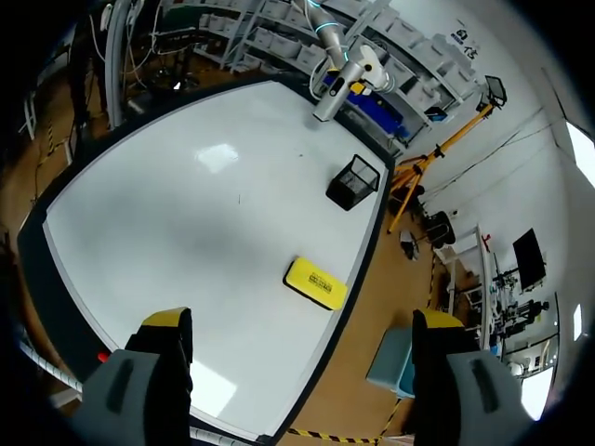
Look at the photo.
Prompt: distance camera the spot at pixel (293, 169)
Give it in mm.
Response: 438 millimetres or so.

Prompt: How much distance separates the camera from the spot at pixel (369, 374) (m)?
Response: The depth is 1.054 metres.

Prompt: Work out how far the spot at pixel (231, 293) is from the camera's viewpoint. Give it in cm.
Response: The depth is 26.8 centimetres.

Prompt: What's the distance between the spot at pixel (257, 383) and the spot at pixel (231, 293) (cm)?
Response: About 14.8 centimetres.

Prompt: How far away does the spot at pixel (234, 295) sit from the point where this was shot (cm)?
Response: The depth is 26.8 centimetres.

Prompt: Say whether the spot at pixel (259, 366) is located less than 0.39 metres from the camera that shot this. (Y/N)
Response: Y.

